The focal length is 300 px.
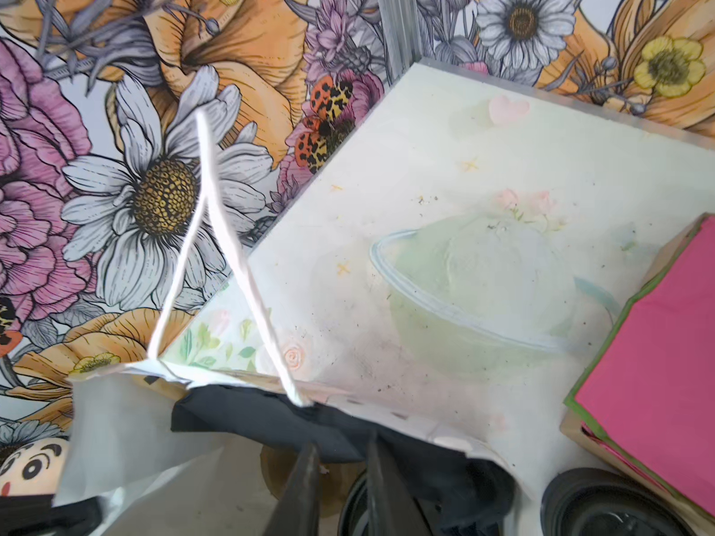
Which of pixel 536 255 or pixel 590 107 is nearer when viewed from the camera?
pixel 536 255

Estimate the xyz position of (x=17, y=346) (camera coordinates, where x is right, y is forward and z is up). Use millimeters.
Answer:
(-429, 353, -92)

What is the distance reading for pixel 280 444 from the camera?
0.126 meters

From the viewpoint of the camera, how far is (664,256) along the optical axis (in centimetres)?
29.5

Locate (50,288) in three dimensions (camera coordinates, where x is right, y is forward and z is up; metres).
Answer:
(-0.378, 0.349, -0.024)

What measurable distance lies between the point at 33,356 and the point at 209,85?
401mm

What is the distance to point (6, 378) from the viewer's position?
36.1 centimetres

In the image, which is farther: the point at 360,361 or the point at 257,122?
the point at 257,122

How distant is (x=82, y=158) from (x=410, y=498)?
1.395ft

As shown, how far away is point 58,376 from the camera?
0.406 m

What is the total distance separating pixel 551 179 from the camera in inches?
14.72

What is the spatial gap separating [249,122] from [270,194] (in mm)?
113

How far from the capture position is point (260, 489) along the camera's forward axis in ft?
0.937

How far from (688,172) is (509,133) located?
18.0 centimetres

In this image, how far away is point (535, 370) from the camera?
303 millimetres

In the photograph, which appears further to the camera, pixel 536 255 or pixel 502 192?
pixel 502 192

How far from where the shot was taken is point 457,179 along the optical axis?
0.412m

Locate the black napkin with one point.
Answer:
[246, 413]
